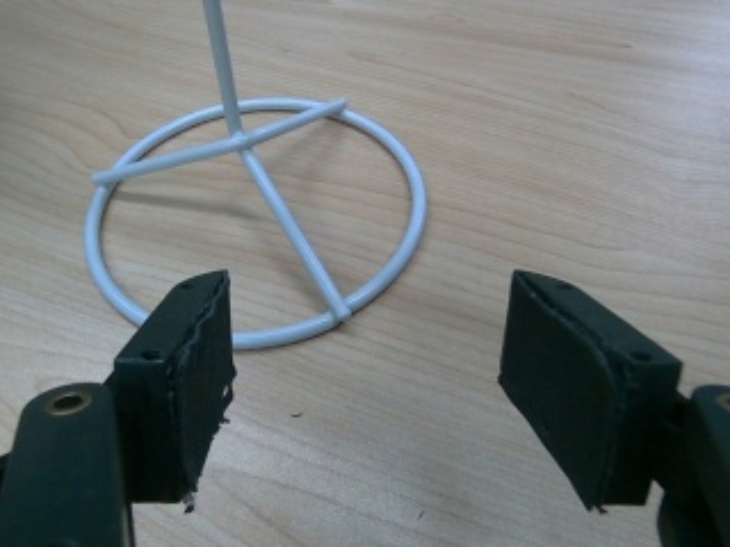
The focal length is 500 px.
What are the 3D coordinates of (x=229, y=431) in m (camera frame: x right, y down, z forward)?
(-0.040, 0.047, 0.143)

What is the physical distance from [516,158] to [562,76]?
0.073 m

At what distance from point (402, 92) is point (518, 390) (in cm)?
18.8

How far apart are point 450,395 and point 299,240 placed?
0.070 metres

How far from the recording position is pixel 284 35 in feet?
0.932

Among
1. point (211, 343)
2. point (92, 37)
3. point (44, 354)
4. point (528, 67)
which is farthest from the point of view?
point (92, 37)

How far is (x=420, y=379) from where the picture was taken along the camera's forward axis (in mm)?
155

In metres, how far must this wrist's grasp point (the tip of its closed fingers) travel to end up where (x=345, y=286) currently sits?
0.064

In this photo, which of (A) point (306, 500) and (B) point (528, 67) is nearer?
(A) point (306, 500)

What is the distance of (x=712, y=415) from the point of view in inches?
2.53

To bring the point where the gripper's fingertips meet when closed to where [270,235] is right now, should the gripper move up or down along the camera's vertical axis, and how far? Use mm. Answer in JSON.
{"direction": "up", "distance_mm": 21}

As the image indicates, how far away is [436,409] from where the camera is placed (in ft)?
0.490

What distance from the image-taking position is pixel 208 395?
82mm

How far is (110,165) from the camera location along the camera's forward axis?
0.703 ft

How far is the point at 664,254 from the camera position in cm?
18.7

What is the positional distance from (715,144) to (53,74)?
33.0 cm

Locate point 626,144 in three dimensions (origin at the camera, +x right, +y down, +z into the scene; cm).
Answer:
(11.4, -5.6, 22.5)

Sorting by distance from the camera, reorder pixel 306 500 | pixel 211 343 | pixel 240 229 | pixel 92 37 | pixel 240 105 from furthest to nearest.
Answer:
pixel 92 37 → pixel 240 105 → pixel 240 229 → pixel 306 500 → pixel 211 343

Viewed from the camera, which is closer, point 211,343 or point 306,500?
point 211,343

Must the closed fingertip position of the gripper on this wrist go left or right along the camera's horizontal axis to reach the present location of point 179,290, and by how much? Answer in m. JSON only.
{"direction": "left", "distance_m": 0.034}

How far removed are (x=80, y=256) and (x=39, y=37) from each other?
192mm

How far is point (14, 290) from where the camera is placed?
0.172 meters

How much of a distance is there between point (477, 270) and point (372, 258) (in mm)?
38

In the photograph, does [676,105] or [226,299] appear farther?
[676,105]

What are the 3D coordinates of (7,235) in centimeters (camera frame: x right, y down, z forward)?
(-14.4, -1.5, 18.8)

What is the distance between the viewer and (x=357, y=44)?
278 millimetres

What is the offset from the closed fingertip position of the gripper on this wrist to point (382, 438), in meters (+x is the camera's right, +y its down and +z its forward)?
(0.005, 0.041, 0.031)
